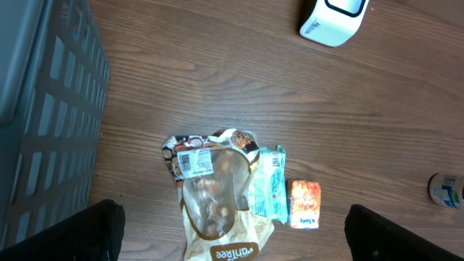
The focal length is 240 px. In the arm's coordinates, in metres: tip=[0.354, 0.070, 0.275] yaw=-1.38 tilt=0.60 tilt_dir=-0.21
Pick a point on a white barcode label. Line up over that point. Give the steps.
White barcode label: pixel (193, 159)
Where the gripper would land: (186, 170)
Error right in the picture ≈ 0.010 m
Error up in the picture ≈ 0.014 m
Picture right, in the arm's axes = (cos(yaw), sin(yaw)) = (cos(-1.38), sin(-1.38)) = (0.190, -0.982)
Picture up, in the arm's axes = (-sin(yaw), cos(yaw)) = (0.982, 0.190)
Move = error right × picture right + error up × picture up = 0.010 × (0.190, -0.982) + 0.014 × (0.982, 0.190) = (0.016, -0.007) m
New position = tip + move = (0.354, 0.070) + (0.016, -0.007) = (0.370, 0.063) m
Distance to move = √(0.016² + (-0.007)²) = 0.017 m
Lined up already (within 0.02 m)? 0.017 < 0.02, so yes
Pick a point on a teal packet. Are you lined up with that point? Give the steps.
Teal packet: pixel (266, 191)
Where the gripper would land: (186, 170)
Error right in the picture ≈ 0.126 m
Error up in the picture ≈ -0.035 m
Picture right, in the arm's axes = (cos(yaw), sin(yaw)) = (cos(-1.38), sin(-1.38)) = (0.190, -0.982)
Picture up, in the arm's axes = (-sin(yaw), cos(yaw)) = (0.982, 0.190)
Move = error right × picture right + error up × picture up = 0.126 × (0.190, -0.982) + (-0.035) × (0.982, 0.190) = (-0.010, -0.130) m
New position = tip + move = (0.354, 0.070) + (-0.010, -0.130) = (0.344, -0.060) m
Distance to move = √((-0.010)² + (-0.130)²) = 0.130 m
Lined up (within 0.02 m)? 0.130 ≥ 0.02, so no
